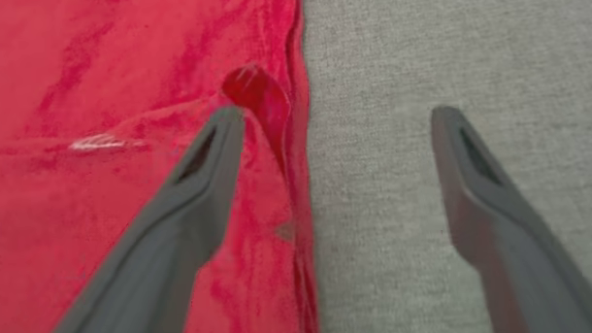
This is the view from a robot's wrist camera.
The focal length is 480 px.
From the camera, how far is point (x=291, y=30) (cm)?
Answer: ~18.2 centimeters
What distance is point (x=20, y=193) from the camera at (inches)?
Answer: ~7.1 inches
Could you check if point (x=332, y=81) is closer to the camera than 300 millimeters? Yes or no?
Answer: yes
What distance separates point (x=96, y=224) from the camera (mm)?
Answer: ~170 millimeters
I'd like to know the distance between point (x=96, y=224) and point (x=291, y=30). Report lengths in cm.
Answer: ~9.8 centimeters
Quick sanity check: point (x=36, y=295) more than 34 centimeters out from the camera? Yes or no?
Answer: no
